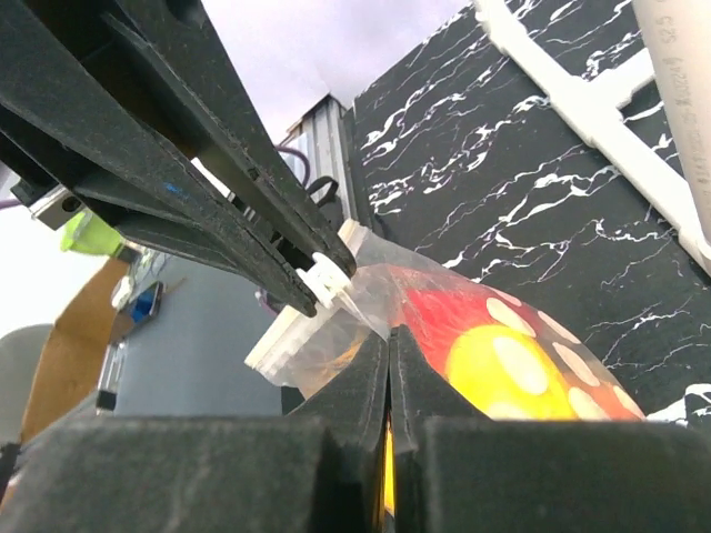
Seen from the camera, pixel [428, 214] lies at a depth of 50 centimetres.
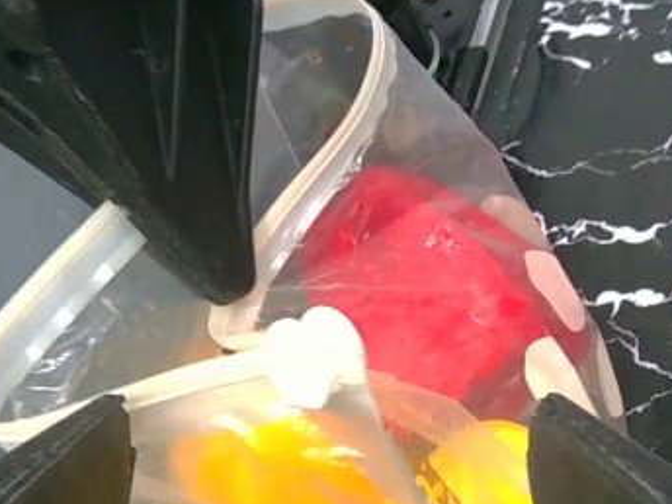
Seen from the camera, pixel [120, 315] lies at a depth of 20 centimetres.
